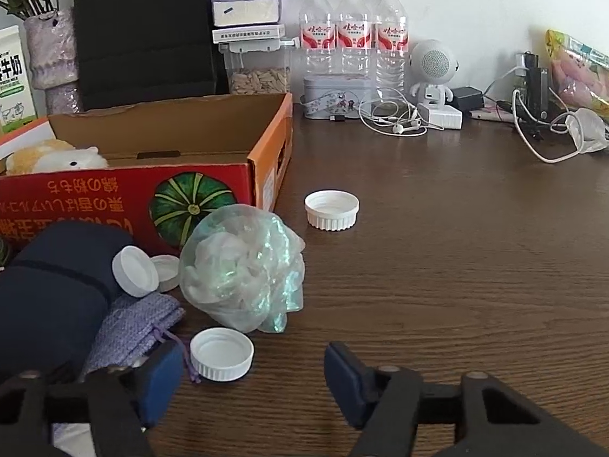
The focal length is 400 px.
I'd like to know the width of the plastic bag at [242, 265]. Answer in meters. No need to be exact.
=> 0.06
Which is the more faraway one, the red cardboard box at [149, 194] or the plastic bag at [242, 265]?
=> red cardboard box
